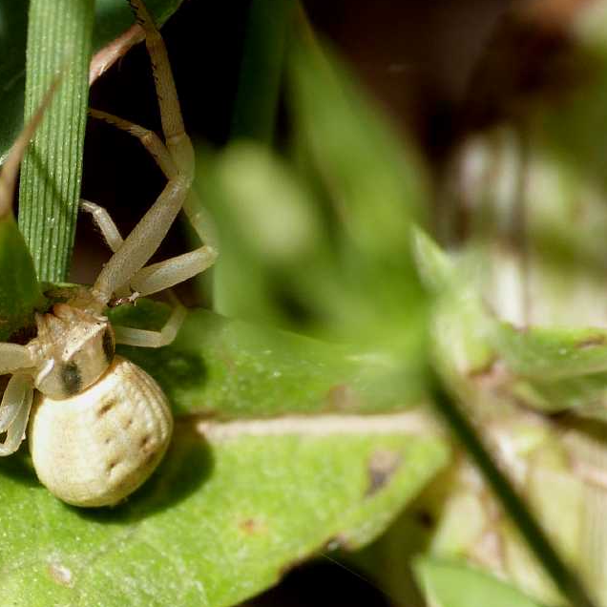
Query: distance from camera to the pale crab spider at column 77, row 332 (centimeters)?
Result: 6.9
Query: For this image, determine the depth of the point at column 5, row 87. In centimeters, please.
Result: 7.1
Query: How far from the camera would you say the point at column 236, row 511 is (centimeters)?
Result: 7.0
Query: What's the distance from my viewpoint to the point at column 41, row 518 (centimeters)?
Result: 6.9
